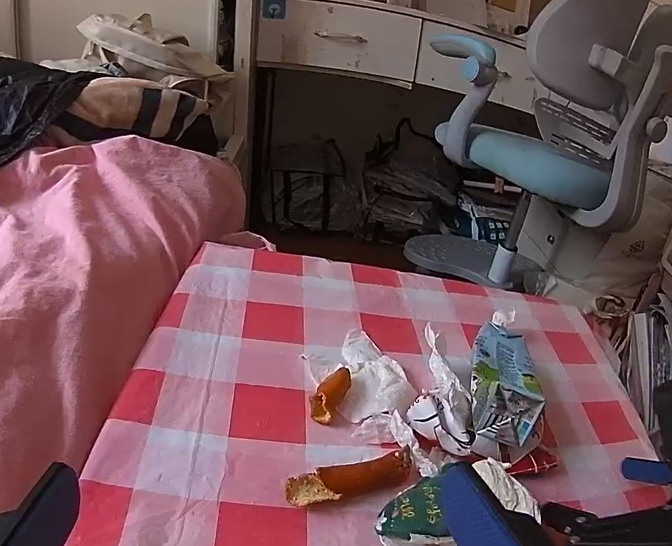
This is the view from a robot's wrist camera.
1. From where the camera stands, is the point at column 564, row 111 or the point at column 286, row 176 closer?
the point at column 564, row 111
2. From where the camera stands, is the point at column 27, row 537 or the point at column 188, row 230 closer?
the point at column 27, row 537
3. From where the camera stands, is the point at column 301, row 127 or the point at column 250, row 132 closer?
the point at column 250, row 132
4. How far does the point at column 124, row 314 lie from the point of view of this shot?
35.9 cm
5. how far between the point at column 564, row 111 and the point at column 286, row 176
93.2 cm
